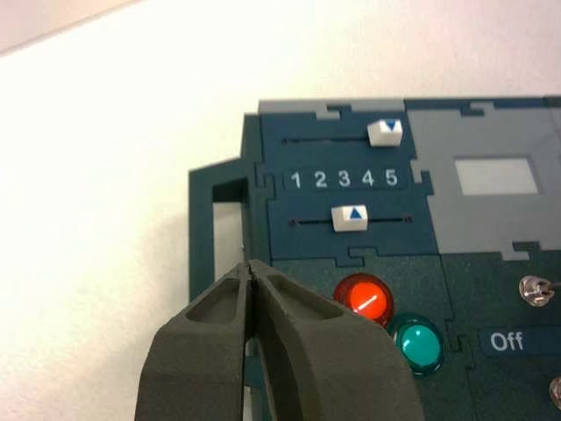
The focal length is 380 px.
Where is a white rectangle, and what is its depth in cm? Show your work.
Pixel: (492, 175)
Edges: (458, 176), (534, 176)
Size in pixels = 534 - 458 = 76 px
True size ~ 5.0 cm
Distance from the camera = focal length * true size / size in pixels = 380 * 5.0 / 76 = 25.0 cm
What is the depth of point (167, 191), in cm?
32.5
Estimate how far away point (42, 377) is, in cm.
27.7
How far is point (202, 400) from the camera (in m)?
0.069
